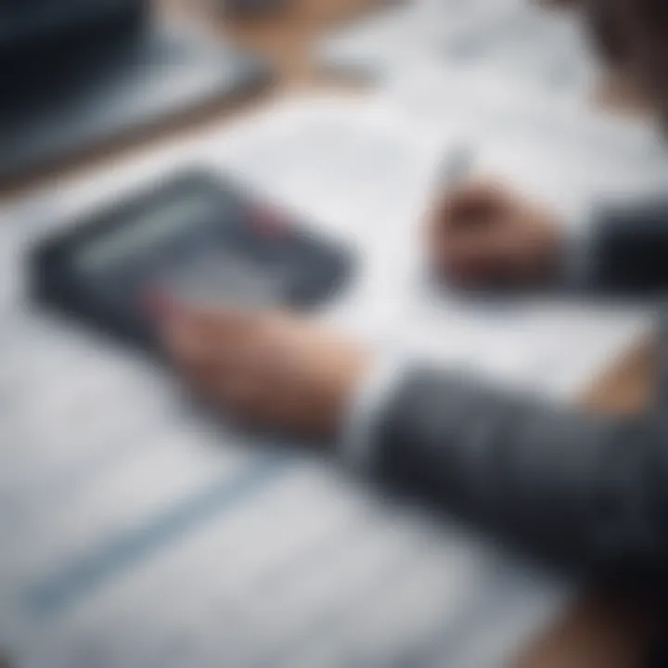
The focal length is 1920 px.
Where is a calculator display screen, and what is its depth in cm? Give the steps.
Pixel: (144, 233)
Edges: (76, 264), (211, 201)
Span in pixels = √((211 − 76)² + (264 − 201)²) = 149 px
Physical span ≈ 8.5 cm
Distance = focal length × physical span ÷ span in pixels = 1920 × 8.5 ÷ 149 = 109.5 cm
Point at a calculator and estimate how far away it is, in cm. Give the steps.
Pixel: (186, 258)
Edges: (30, 269), (347, 247)
Span in pixels = √((347 − 30)² + (269 − 247)²) = 318 px
Physical span ≈ 18.0 cm
Distance = focal length × physical span ÷ span in pixels = 1920 × 18.0 ÷ 318 = 108.7 cm
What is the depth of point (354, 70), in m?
1.399
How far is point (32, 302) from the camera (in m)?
1.077
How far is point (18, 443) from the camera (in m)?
0.977
